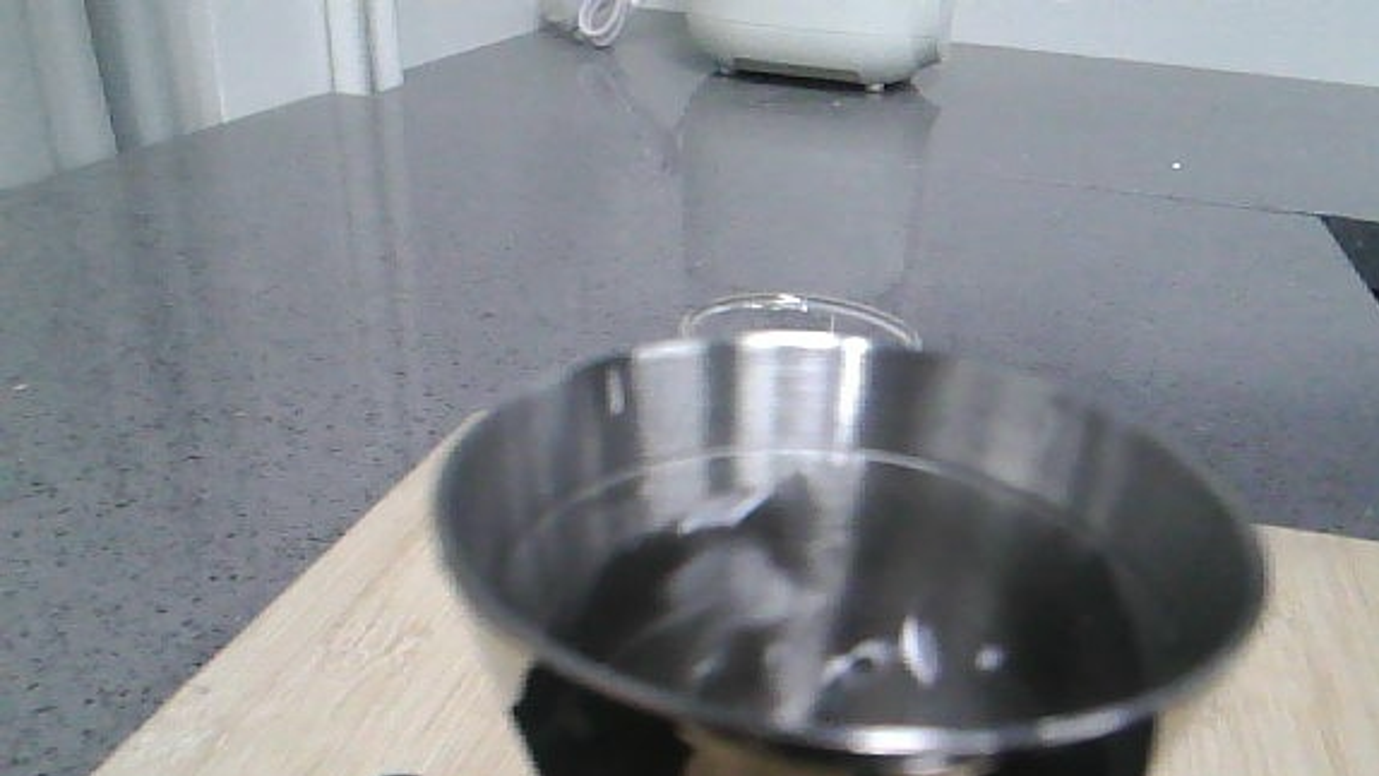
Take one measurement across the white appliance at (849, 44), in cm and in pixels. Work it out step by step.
Real span ≈ 19.6 cm
Edges: (700, 44), (947, 44)
Apparent span = 947 - 700 = 247 px
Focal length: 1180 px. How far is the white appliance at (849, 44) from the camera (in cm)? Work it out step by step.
Depth = focal length * real span / apparent span = 1180 * 19.6 / 247 = 93.6 cm
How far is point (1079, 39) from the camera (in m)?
1.190
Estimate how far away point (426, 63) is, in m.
0.892
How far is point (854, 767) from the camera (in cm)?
8.4
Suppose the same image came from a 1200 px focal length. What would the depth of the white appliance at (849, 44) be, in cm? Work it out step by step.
Depth = focal length * real span / apparent span = 1200 * 19.6 / 247 = 95.2 cm
